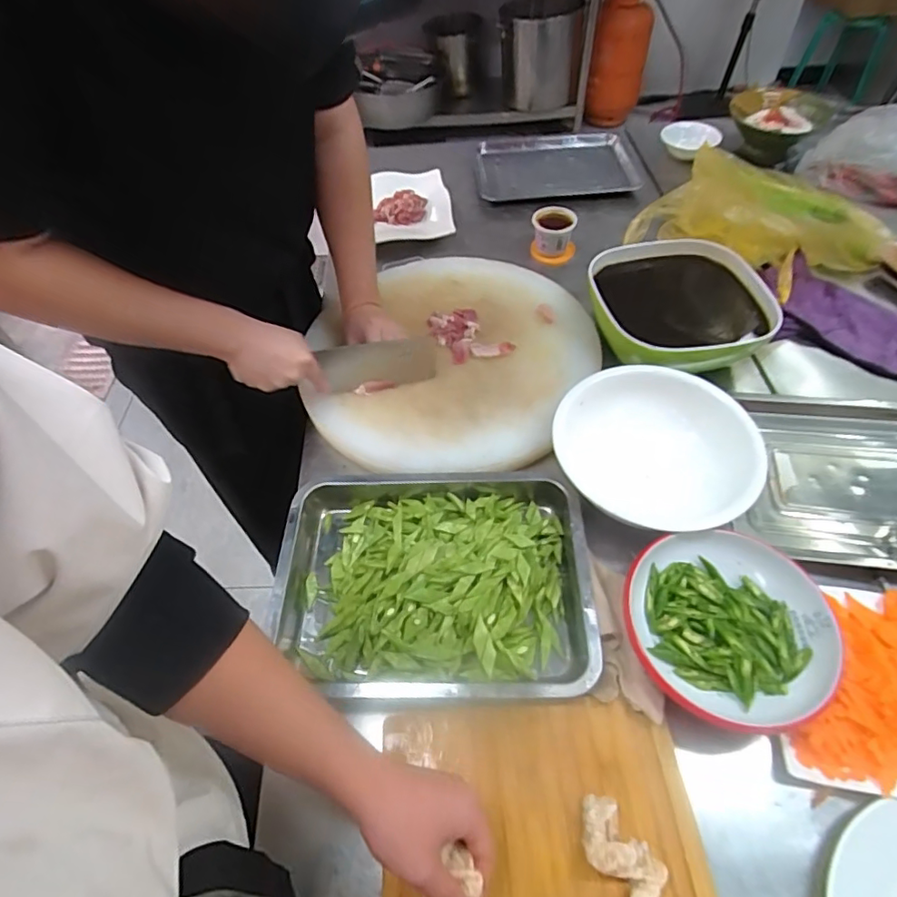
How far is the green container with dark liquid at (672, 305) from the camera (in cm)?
84.5
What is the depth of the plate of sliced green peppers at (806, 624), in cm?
56.1
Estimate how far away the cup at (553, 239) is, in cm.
99.4
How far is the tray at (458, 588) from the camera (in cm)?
62.4
